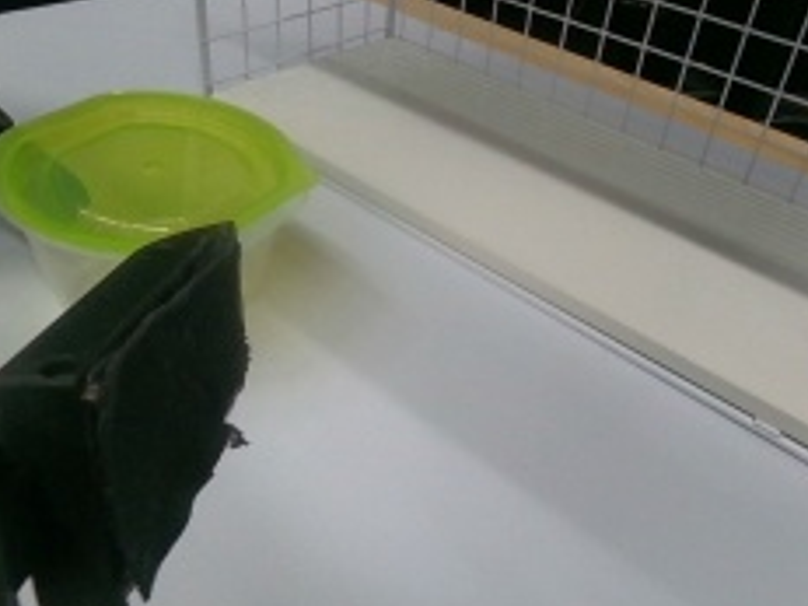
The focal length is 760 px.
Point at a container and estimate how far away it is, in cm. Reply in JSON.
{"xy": [145, 183], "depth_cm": 30.5}
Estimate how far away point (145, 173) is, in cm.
30.6
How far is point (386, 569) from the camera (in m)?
0.22
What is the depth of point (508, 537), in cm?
23.8
